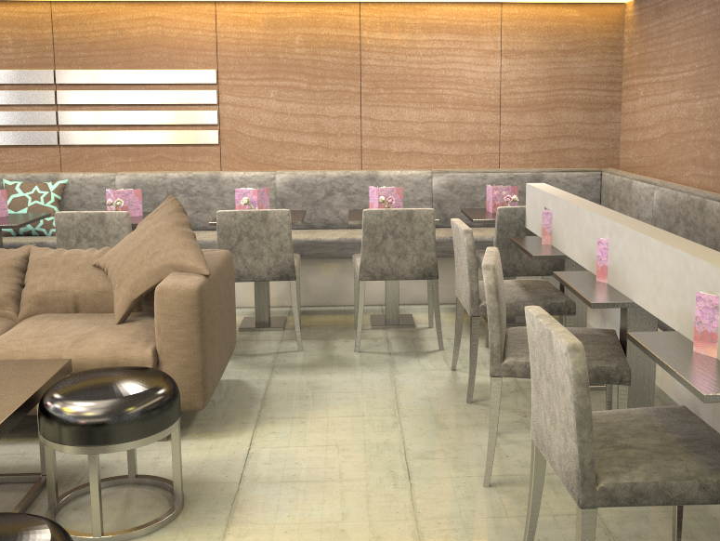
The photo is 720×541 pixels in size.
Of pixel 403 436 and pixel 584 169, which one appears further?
pixel 584 169

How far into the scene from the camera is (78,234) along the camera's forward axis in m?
4.25

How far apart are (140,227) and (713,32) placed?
3.02 metres

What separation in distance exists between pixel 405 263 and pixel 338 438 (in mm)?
1281

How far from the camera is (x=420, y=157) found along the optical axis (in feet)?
18.6

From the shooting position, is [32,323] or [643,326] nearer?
[643,326]

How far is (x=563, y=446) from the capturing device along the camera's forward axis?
1.96m

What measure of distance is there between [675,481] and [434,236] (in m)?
2.50

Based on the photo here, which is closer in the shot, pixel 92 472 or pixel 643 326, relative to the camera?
pixel 92 472

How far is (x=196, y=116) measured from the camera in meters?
5.58

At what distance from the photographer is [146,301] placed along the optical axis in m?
3.60

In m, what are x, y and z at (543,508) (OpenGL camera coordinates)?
(0.59, -0.77, -2.66)

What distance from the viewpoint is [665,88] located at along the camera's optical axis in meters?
4.81

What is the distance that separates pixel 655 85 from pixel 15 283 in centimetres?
378

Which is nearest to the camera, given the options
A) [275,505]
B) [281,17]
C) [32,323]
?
[275,505]

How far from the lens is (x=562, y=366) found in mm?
1877

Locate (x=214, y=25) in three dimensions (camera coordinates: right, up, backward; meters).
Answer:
(-0.98, 1.64, -5.47)

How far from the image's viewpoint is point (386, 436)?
129 inches

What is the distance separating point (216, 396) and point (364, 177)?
223cm

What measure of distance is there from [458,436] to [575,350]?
1.51 meters

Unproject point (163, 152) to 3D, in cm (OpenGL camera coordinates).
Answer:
(-134, 80, -564)

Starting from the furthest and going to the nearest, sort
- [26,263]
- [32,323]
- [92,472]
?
[26,263] > [32,323] > [92,472]

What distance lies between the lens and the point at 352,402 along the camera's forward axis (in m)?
3.64
